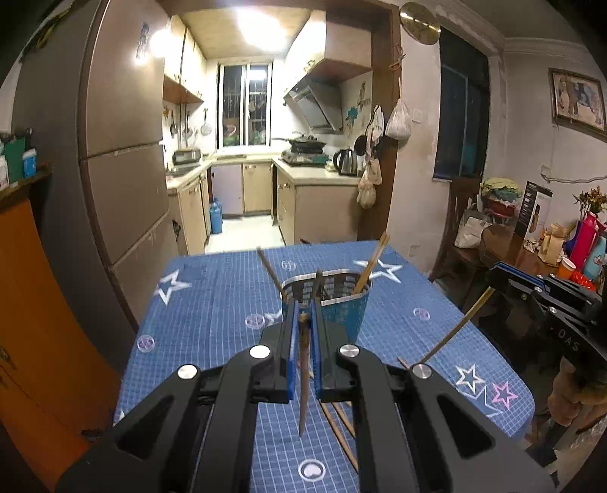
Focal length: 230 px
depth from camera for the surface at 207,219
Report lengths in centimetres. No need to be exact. 234 cm
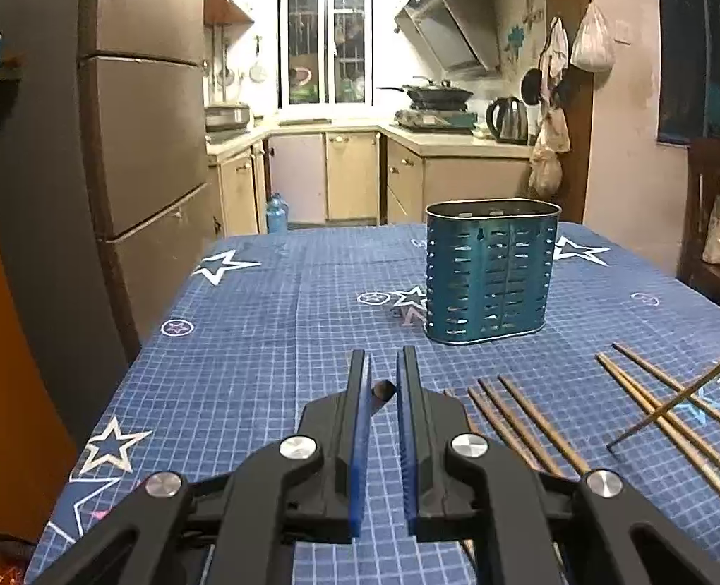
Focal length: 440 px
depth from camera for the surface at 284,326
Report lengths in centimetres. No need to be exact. 51 cm
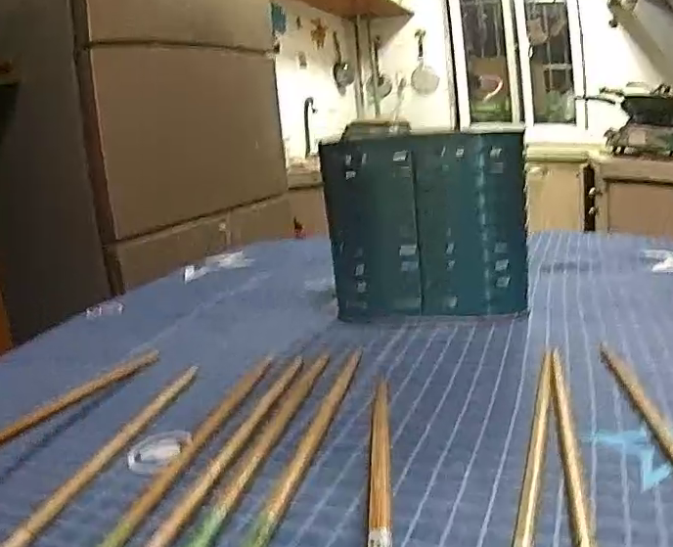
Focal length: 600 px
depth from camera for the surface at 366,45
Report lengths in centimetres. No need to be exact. 355 cm
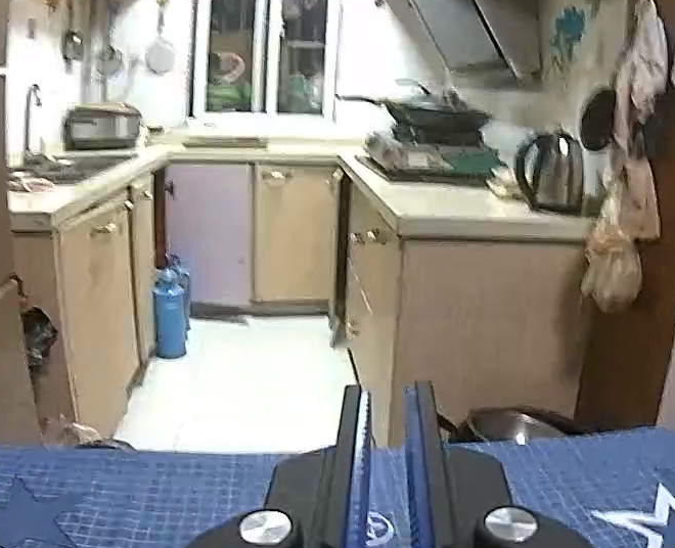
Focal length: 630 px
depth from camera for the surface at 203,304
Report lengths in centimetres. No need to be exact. 297 cm
